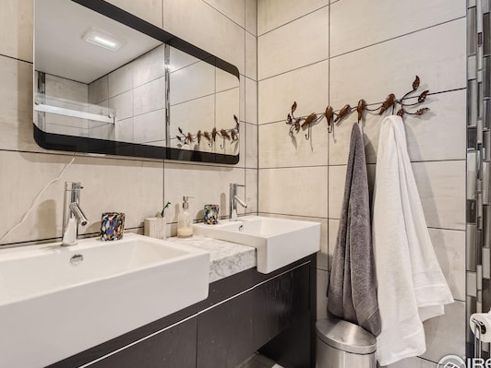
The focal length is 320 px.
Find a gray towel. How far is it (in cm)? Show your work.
Pixel: (355, 248)
Opposite edges: (355, 123), (357, 324)
Span in pixels = √((357 - 355)² + (324 - 123)²) = 201 px
Physical span ≈ 74.7 cm
Distance = focal length · physical span / span in pixels = 320 · 74.7 / 201 = 118.9 cm
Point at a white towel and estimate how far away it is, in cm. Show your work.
Pixel: (401, 252)
Opposite edges: (392, 117), (411, 355)
Span in pixels = √((411 - 392)² + (355 - 117)²) = 239 px
Physical span ≈ 82.7 cm
Distance = focal length · physical span / span in pixels = 320 · 82.7 / 239 = 110.7 cm
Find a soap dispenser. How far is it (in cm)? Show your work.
Pixel: (185, 220)
Opposite edges: (184, 237), (186, 196)
Span in pixels = √((186 - 184)² + (237 - 196)²) = 41 px
Physical span ≈ 15.7 cm
Distance = focal length · physical span / span in pixels = 320 · 15.7 / 41 = 122.5 cm
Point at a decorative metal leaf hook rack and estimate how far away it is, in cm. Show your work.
Pixel: (359, 109)
Opposite edges: (287, 124), (427, 94)
Span in pixels = √((427 - 287)² + (124 - 94)²) = 143 px
Physical span ≈ 60.9 cm
Distance = focal length · physical span / span in pixels = 320 · 60.9 / 143 = 136.3 cm
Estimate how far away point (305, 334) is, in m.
1.413
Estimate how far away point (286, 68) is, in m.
1.524
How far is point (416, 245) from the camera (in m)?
1.095
